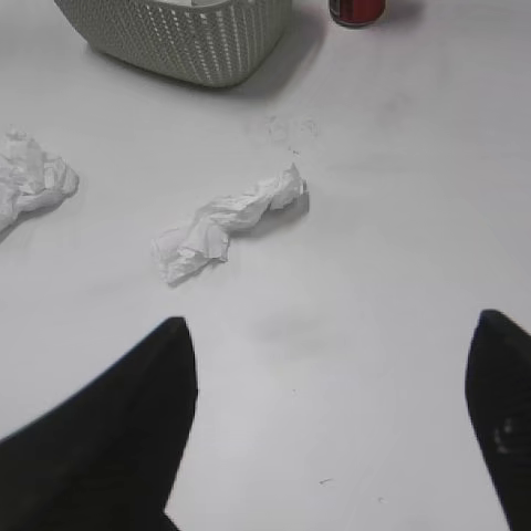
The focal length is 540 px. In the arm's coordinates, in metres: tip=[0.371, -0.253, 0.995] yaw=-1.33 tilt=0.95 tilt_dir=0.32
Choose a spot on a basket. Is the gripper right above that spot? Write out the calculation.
Basket: pixel (181, 33)
Going straight down, the gripper lands at: (372, 478)
Error right in the picture: about -0.127 m
Error up in the picture: about 0.314 m
Picture right, in the arm's axes = (cos(yaw), sin(yaw)) = (cos(-1.33), sin(-1.33)) = (0.238, -0.971)
Picture up, in the arm's axes = (-sin(yaw), cos(yaw)) = (0.971, 0.238)
Move = error right * picture right + error up * picture up = -0.127 * (0.238, -0.971) + 0.314 * (0.971, 0.238) = (0.275, 0.198) m
Goal = tip + move = (0.371, -0.253) + (0.275, 0.198) = (0.646, -0.055) m
Distance to move = sqrt(0.275^2 + 0.198^2) = 0.339 m
Lined up (within 0.02 m)? 0.339 >= 0.02, so no
